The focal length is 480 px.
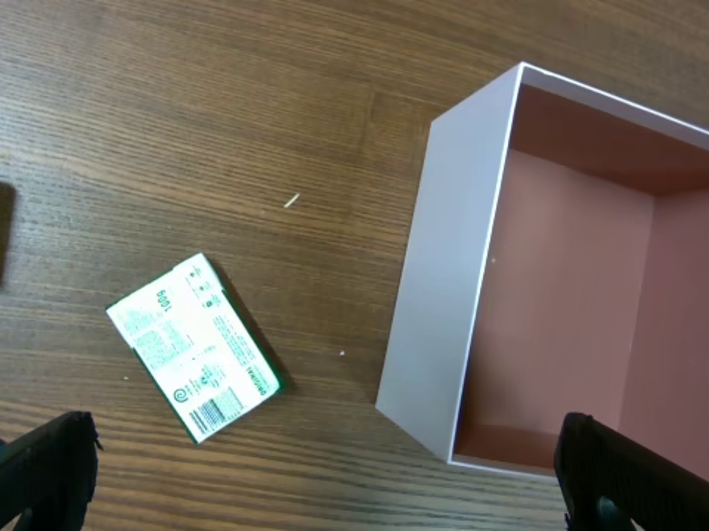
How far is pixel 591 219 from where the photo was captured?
35.2 centimetres

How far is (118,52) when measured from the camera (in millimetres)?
263

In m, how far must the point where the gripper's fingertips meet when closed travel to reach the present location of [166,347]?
0.171

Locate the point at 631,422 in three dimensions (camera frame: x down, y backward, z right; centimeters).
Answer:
(11.1, -34.5, 19.4)

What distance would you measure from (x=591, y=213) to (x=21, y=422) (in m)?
0.383

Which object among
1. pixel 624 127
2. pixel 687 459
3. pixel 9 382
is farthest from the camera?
pixel 687 459

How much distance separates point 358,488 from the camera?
0.974 feet

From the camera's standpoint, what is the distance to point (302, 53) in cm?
29.4

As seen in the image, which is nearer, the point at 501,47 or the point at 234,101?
the point at 234,101

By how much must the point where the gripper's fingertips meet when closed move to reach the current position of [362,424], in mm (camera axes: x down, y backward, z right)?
(65, -204, 11)

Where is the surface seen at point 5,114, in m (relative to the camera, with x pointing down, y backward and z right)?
(-0.081, -0.245, -0.187)

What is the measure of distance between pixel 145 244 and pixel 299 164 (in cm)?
10.1

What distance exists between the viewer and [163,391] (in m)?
0.240

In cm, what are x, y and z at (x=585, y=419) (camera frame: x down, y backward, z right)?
(2.8, -8.9, 4.2)

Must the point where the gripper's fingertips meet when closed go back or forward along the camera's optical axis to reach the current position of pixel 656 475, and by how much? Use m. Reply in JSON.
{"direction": "back", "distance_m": 0.025}

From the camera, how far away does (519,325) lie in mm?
332

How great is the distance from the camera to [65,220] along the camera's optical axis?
252 millimetres

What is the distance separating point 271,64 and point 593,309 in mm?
276

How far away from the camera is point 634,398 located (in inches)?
13.67

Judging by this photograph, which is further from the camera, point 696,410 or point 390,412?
point 696,410

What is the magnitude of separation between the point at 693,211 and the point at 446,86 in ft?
0.623

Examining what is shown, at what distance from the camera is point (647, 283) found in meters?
0.360

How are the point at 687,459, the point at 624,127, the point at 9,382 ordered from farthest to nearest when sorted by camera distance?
the point at 687,459 → the point at 624,127 → the point at 9,382

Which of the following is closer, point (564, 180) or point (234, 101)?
point (234, 101)

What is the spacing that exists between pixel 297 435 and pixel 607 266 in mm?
250

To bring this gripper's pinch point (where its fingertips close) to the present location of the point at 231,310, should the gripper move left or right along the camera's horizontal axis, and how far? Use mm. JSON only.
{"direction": "left", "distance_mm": 59}

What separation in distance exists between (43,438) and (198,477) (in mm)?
217
